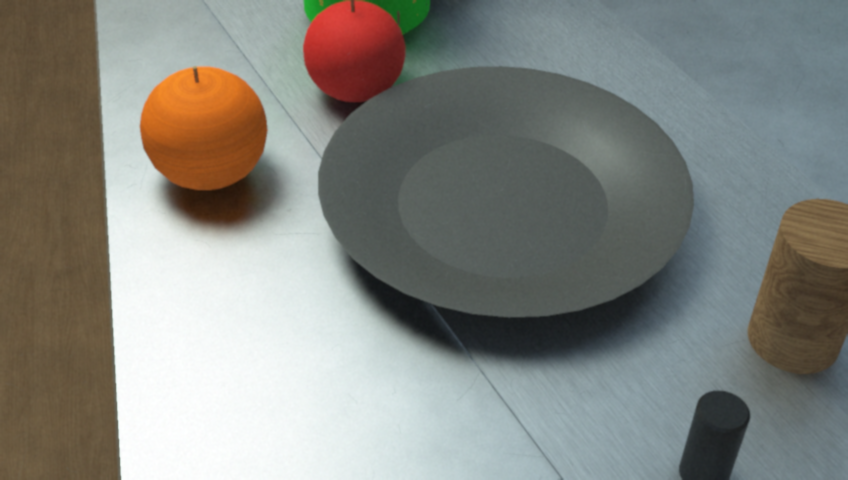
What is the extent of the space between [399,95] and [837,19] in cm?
33.8

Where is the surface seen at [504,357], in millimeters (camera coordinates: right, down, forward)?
(42, 61, 605)

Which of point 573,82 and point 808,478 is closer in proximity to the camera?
point 808,478

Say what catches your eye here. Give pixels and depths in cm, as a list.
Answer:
- cylinder [714, 437]: 51.7 cm

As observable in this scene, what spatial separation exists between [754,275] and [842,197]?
3.77 inches

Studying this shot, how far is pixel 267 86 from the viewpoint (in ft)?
2.527

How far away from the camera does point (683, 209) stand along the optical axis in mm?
655

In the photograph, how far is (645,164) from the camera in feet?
2.275

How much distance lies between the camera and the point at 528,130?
0.729 m

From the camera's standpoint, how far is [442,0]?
844 millimetres

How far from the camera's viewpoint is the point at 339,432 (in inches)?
22.55

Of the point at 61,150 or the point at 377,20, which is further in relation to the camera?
the point at 61,150

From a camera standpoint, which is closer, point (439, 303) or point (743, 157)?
point (439, 303)

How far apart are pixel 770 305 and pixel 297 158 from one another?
0.979 feet

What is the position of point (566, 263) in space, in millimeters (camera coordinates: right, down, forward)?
(80, 13, 649)

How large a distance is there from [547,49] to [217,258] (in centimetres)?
28.6

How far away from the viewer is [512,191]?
2.268 ft

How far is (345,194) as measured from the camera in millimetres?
668
